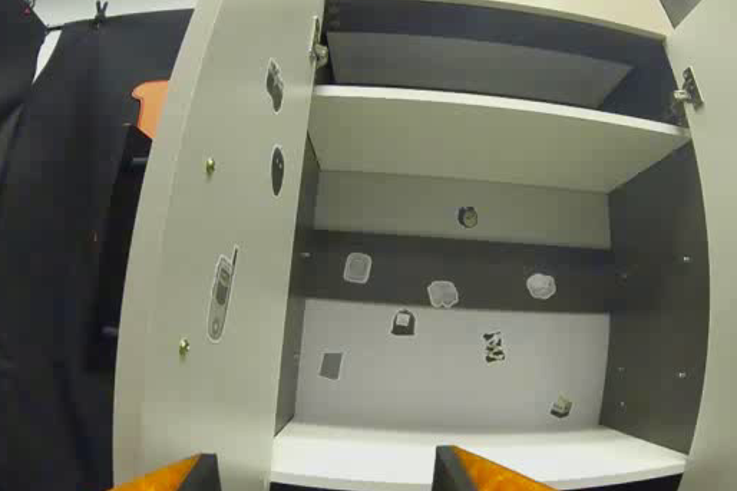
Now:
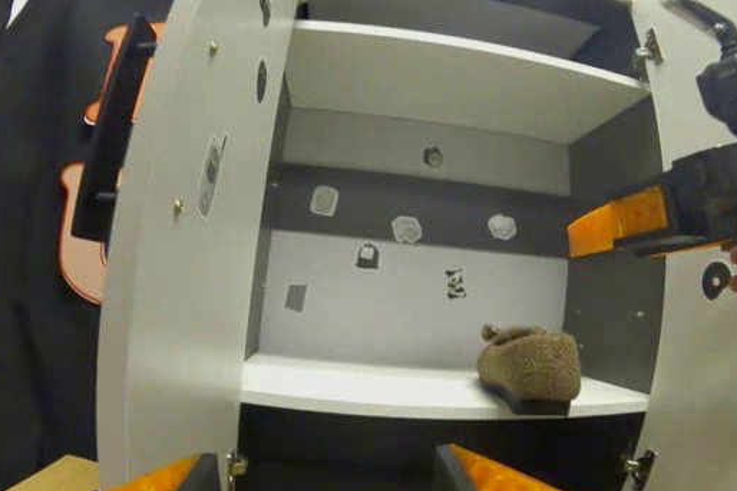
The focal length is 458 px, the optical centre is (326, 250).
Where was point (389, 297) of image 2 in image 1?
[425, 363]
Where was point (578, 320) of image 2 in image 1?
[620, 378]
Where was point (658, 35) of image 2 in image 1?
[696, 73]
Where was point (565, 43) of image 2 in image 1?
[597, 87]
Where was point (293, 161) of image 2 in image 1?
[324, 227]
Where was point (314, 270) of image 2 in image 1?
[349, 338]
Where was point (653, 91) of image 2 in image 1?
[693, 136]
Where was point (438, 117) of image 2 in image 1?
[471, 173]
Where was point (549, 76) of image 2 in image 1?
[582, 129]
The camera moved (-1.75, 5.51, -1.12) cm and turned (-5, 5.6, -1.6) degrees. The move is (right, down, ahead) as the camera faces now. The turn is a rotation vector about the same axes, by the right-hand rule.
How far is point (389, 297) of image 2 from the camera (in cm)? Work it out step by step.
Match in image 1: (425, 363)
Lens distortion: too large to triangulate
Depth ~ 69.7 cm
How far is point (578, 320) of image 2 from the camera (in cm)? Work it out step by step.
Match in image 1: (620, 378)
Lens distortion: too large to triangulate
Depth ~ 64.4 cm
